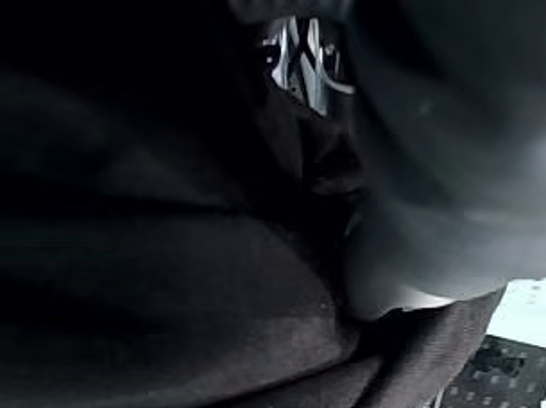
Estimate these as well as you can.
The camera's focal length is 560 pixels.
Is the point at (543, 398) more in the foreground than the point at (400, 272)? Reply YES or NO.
NO.
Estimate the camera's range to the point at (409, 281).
92 millimeters.
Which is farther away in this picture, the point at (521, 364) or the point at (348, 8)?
The point at (521, 364).
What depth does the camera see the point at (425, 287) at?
93 millimeters.
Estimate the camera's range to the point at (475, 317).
104 millimeters.
